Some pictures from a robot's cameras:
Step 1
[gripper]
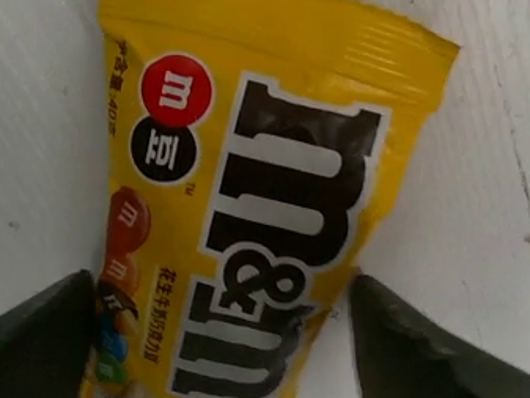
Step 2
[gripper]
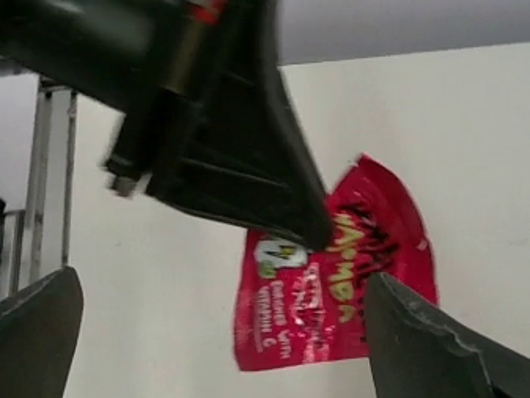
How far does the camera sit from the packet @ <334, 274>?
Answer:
I'd say 26.9 centimetres.
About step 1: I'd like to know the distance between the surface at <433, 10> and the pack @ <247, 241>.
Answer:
The distance is about 5.7 centimetres.
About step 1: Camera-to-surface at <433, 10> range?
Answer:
Looks like 12.0 centimetres.
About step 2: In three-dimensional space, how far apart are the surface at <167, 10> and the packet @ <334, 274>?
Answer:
I'd say 12.9 centimetres.
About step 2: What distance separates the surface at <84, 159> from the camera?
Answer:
Its depth is about 63.0 centimetres.
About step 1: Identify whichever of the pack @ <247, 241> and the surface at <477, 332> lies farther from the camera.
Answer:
The surface at <477, 332>, by depth.
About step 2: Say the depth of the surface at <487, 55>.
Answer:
71.5 centimetres, roughly.
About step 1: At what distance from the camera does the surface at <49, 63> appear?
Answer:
That's 12.9 centimetres.
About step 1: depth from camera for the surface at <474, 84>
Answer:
The surface at <474, 84> sits about 12.6 centimetres away.
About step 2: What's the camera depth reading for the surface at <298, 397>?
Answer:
I'd say 48.8 centimetres.
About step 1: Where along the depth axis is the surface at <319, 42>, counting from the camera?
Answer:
Estimated at 11.1 centimetres.
